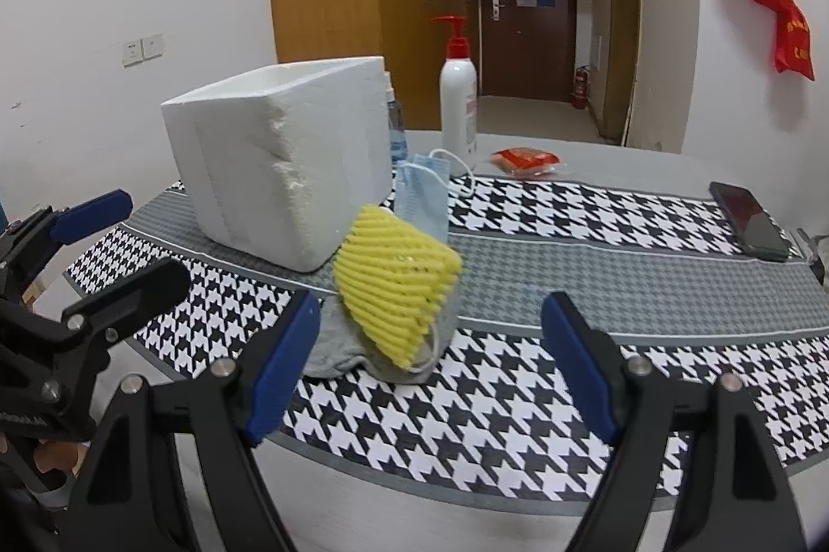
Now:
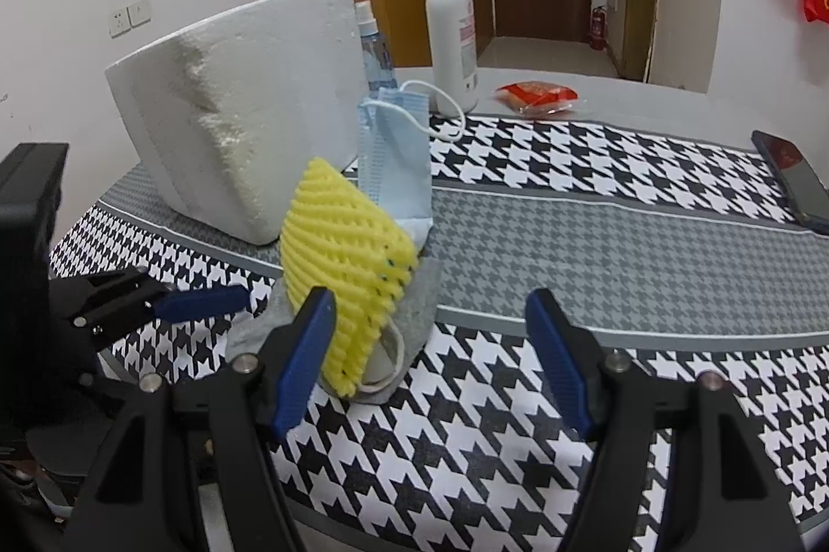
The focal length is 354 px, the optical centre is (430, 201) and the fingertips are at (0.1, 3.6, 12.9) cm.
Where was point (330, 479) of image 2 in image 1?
[383, 441]
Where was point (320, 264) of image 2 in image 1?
[384, 281]
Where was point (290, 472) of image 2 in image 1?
[349, 440]
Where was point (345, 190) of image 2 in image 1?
[404, 227]
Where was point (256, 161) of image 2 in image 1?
[312, 203]
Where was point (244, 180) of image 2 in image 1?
[302, 217]
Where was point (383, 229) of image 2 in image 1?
[439, 251]
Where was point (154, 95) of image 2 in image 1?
[224, 139]
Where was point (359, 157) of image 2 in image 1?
[395, 206]
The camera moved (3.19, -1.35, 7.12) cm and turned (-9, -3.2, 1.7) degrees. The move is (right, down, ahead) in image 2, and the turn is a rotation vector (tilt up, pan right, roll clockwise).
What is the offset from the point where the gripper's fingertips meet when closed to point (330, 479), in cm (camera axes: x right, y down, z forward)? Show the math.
Same point in image 1: (383, 441)
Lens distortion: too large to triangulate
Depth by eye ≈ 11.7 cm
Right of the camera ≈ -4.5 cm
Down from the camera ≈ 12.4 cm
From the fingertips = (right, down, depth) - fingertips = (-4.5, 12.4, 11.7) - (0.1, 3.6, 12.9) = (-4.6, 8.8, -1.2) cm
Between the fingers? no
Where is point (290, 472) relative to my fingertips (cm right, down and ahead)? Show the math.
Same point in image 1: (349, 440)
Lens distortion: too large to triangulate
Depth by eye ≈ 11.9 cm
Right of the camera ≈ -6.5 cm
Down from the camera ≈ 12.7 cm
From the fingertips = (right, down, depth) - fingertips = (-6.5, 12.7, 11.9) - (0.1, 3.6, 12.9) = (-6.6, 9.1, -1.0) cm
Between the fingers? no
